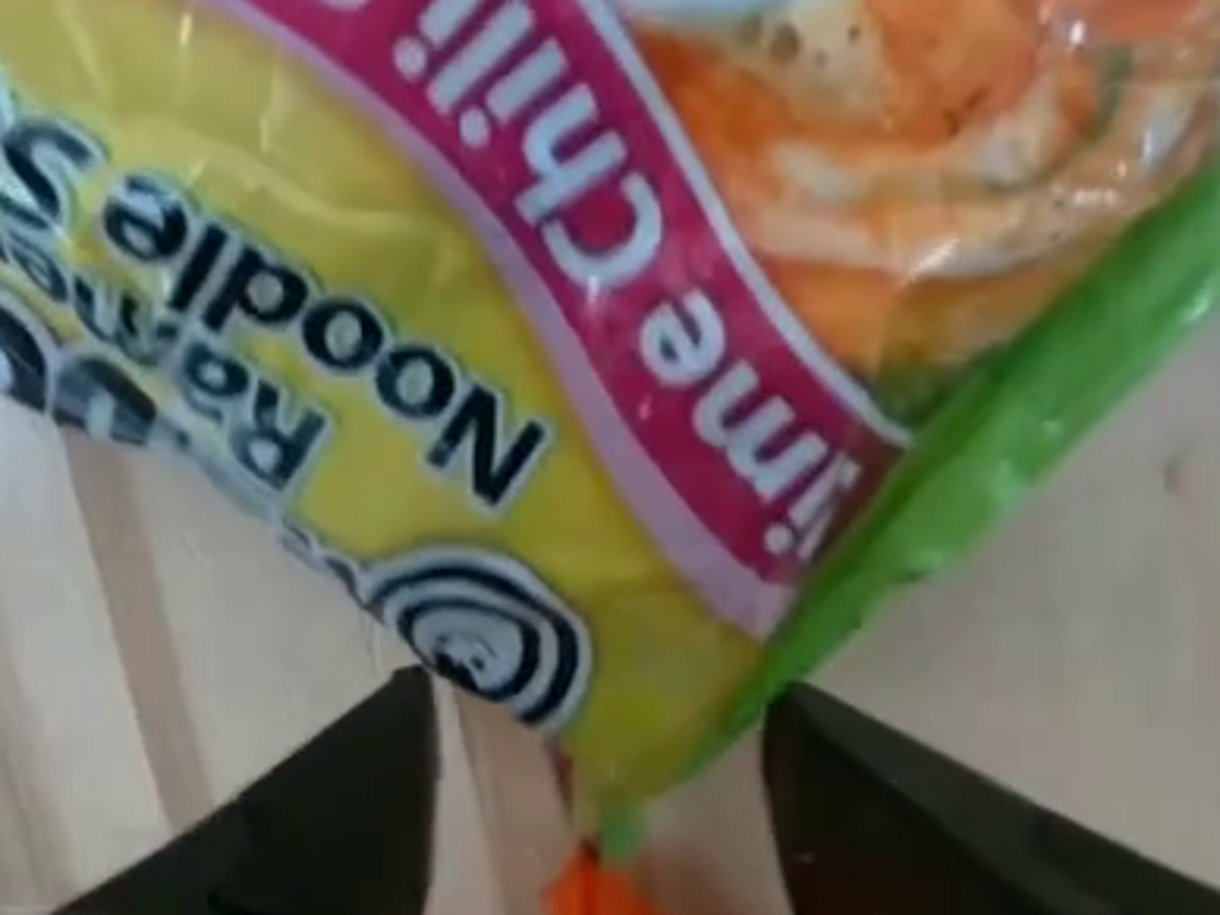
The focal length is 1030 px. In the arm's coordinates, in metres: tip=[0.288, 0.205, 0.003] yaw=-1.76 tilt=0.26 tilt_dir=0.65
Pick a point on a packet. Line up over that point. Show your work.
Packet: pixel (542, 322)
Spot straight below the gripper: (609, 722)
Gap right in the image ≈ -0.004 m
Gap up in the image ≈ 0.041 m
Image right, in the arm's axes = (cos(yaw), sin(yaw)) = (cos(-1.76), sin(-1.76)) = (-0.188, -0.982)
Image up, in the arm's axes = (-sin(yaw), cos(yaw)) = (0.982, -0.188)
Move = gap right × image right + gap up × image up = -0.004 × (-0.188, -0.982) + 0.041 × (0.982, -0.188) = (0.041, -0.004) m
Target = tip + move = (0.288, 0.205) + (0.041, -0.004) = (0.329, 0.201) m
Length of the move = √(0.041² + (-0.004)²) = 0.041 m
Lined up before the move (within 0.02 m)? 0.041 ≥ 0.02, so no
